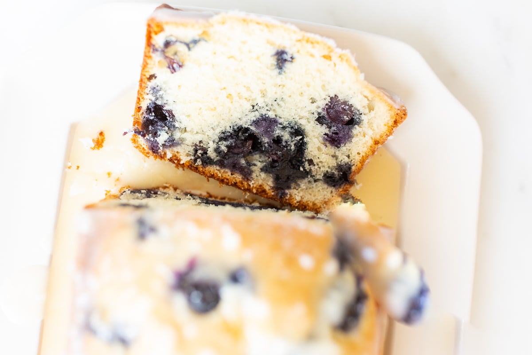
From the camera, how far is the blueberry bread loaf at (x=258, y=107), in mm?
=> I'd estimate 246 millimeters.
